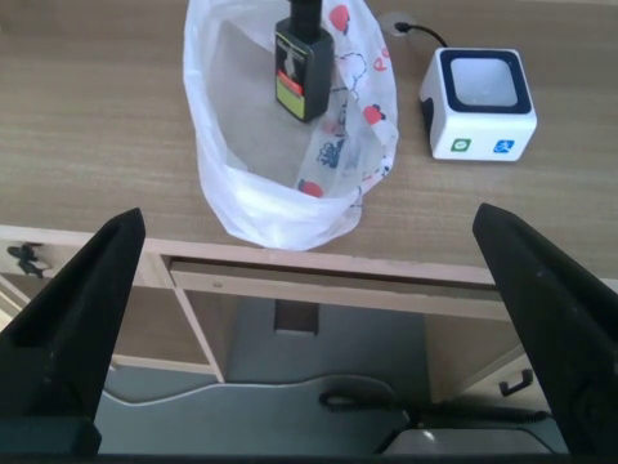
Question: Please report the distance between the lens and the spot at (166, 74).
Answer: ~535 millimetres

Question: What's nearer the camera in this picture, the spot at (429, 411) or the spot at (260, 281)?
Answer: The spot at (260, 281)

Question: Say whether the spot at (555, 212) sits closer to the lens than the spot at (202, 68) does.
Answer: No

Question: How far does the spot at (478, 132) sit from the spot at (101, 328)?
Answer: ~431 millimetres

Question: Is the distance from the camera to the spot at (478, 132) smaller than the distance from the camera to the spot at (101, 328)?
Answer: No

